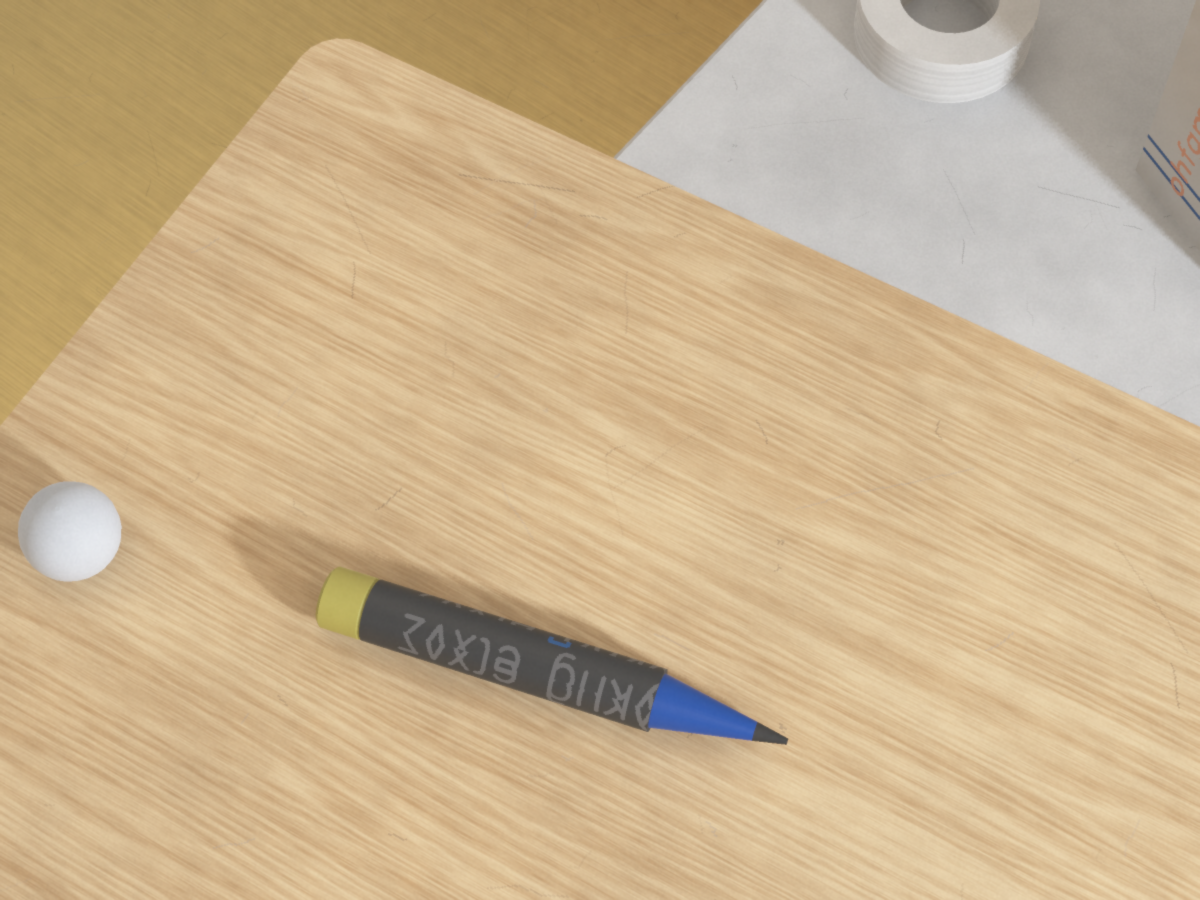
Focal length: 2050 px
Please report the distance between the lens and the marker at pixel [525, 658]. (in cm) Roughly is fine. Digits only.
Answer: 55
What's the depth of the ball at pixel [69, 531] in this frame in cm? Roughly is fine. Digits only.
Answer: 56
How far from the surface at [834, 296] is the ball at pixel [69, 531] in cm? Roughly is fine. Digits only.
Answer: 23
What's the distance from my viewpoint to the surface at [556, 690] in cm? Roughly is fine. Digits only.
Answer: 55
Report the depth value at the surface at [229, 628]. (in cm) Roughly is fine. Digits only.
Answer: 57
